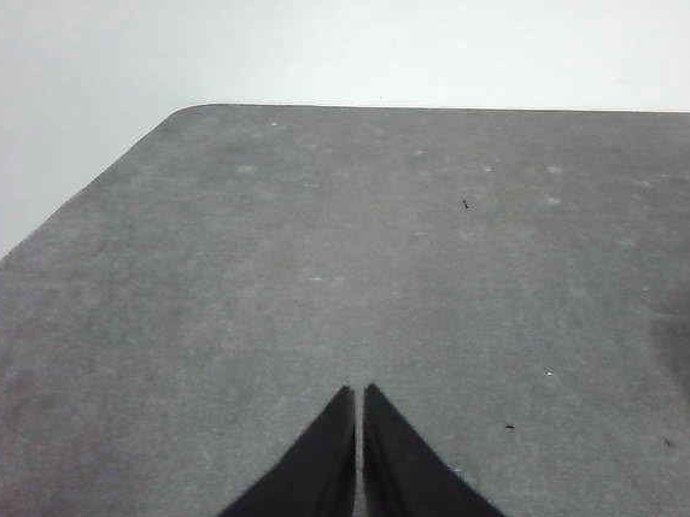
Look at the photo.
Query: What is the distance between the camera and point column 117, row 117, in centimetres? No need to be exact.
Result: 72
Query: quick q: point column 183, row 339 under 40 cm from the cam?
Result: yes
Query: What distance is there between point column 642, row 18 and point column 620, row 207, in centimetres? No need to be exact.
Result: 30
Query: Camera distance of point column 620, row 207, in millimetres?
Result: 459
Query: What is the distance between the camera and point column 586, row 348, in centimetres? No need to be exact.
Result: 31
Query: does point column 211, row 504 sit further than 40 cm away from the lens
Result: no
